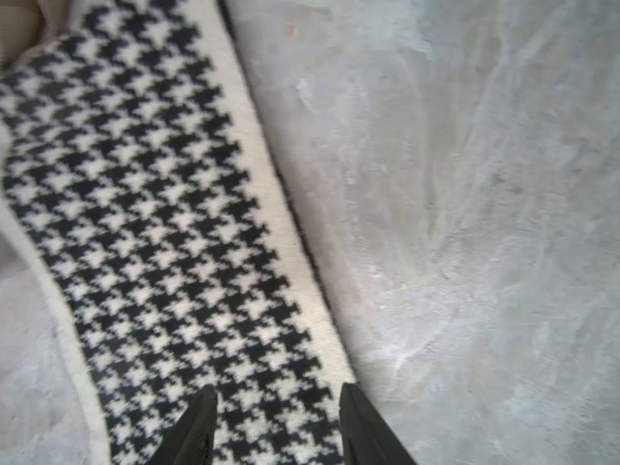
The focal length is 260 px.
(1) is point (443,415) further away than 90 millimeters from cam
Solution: yes
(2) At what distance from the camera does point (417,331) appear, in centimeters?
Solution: about 19.2 centimeters
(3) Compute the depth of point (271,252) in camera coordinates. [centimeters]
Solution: about 19.4 centimeters
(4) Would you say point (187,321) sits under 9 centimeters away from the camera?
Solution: no
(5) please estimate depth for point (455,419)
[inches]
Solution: about 7.5 inches
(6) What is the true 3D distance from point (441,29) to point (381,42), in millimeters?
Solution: about 37 millimeters
